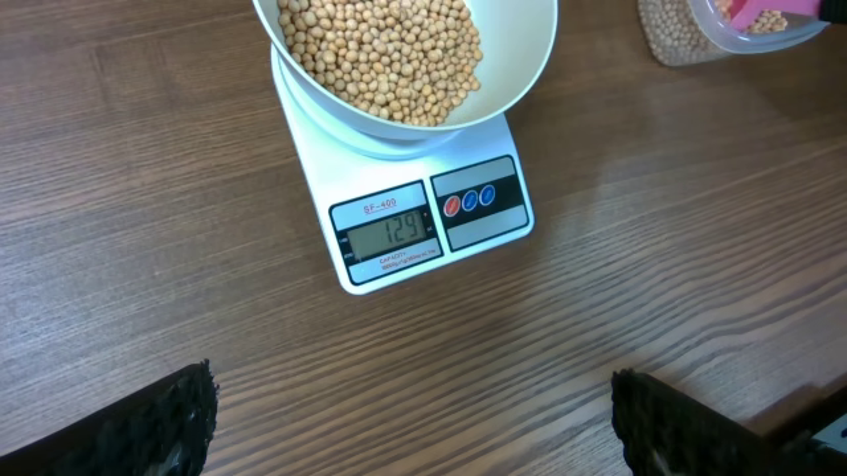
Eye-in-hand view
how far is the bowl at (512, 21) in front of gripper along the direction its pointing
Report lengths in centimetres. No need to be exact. 24 centimetres forward.
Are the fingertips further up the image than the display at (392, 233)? No.
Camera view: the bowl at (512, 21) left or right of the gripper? Right.
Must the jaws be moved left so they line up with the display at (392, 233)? yes
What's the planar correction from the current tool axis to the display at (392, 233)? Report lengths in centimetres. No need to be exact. Go 2 centimetres left and 5 centimetres down.
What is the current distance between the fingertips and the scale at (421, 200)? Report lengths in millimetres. My estimate: 211 millimetres.
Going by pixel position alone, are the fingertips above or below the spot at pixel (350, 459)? In the image, the fingertips are above the spot at pixel (350, 459).
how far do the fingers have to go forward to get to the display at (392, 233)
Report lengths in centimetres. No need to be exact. The display at (392, 233) is 19 centimetres ahead.
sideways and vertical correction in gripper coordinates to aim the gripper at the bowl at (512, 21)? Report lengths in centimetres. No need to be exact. It's 6 centimetres right and 8 centimetres up in the gripper's frame.
